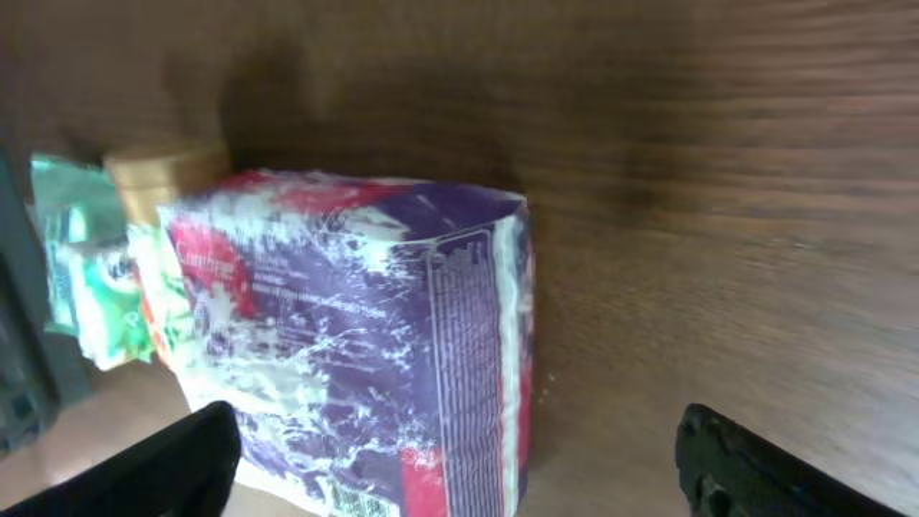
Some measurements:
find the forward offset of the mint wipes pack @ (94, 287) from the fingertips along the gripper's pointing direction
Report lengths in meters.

0.148m or so.

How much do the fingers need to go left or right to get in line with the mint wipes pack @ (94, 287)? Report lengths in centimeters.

About 19.7cm left, I think.

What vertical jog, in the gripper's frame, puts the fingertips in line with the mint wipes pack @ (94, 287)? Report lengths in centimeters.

Shift 4.8cm down.

